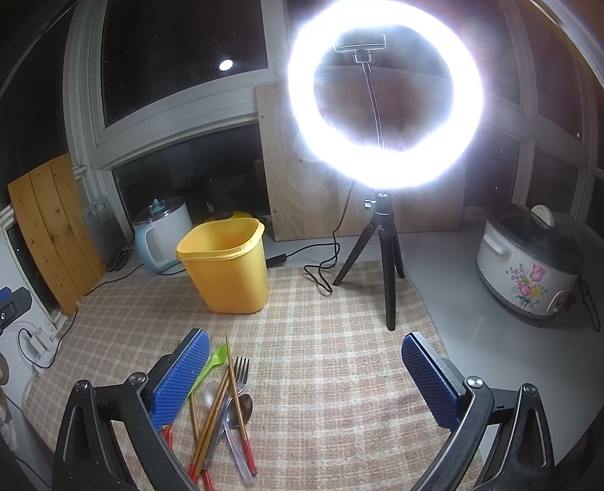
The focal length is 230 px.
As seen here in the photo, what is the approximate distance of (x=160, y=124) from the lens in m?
0.472

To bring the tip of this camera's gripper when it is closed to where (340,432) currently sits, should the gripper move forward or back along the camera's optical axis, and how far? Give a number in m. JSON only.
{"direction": "forward", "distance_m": 0.093}

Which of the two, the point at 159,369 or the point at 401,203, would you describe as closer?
the point at 159,369

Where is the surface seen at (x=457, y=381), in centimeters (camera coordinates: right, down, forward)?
(5.7, 4.4, 6.4)

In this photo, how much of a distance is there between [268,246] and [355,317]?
314 mm

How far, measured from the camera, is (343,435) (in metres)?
0.218

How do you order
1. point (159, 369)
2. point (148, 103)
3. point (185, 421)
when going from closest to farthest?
point (159, 369) < point (185, 421) < point (148, 103)

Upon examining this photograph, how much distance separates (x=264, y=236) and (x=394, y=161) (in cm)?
45.9

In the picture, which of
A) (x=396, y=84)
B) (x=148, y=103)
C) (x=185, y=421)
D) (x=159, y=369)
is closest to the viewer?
(x=159, y=369)

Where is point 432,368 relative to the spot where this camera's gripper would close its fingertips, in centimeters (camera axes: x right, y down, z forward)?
(5.0, 0.6, -5.4)

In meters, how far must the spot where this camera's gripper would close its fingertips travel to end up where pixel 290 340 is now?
0.238

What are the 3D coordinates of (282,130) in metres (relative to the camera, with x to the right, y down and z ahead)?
(-0.052, -0.308, 0.481)

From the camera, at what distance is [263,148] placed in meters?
0.501

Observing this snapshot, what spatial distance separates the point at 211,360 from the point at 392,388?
0.883 ft

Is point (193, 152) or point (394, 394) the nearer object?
point (394, 394)

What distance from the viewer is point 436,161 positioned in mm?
216

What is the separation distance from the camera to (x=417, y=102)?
0.426 meters

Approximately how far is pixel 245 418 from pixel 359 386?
0.155m

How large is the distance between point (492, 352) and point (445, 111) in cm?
56.9

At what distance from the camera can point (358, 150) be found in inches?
10.92

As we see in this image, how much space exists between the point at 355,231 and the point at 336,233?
0.051m

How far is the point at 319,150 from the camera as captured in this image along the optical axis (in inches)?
12.19

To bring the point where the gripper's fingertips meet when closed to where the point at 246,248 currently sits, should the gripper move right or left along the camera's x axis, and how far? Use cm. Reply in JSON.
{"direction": "left", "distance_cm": 8.4}

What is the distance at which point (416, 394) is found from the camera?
244 millimetres

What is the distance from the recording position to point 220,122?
19.64 inches

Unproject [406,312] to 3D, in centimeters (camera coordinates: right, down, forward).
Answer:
(17.7, 8.7, 36.8)

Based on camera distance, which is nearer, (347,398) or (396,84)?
(347,398)
